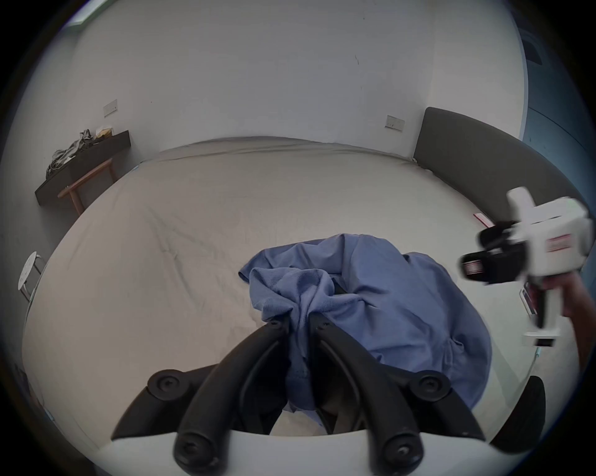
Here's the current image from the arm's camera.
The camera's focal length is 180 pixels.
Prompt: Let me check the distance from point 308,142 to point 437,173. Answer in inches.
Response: 37.6

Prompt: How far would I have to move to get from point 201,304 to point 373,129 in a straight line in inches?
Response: 55.7

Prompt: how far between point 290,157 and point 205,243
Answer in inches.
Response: 23.0

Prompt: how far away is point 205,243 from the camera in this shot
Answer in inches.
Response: 11.9

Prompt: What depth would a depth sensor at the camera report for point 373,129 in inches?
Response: 41.7

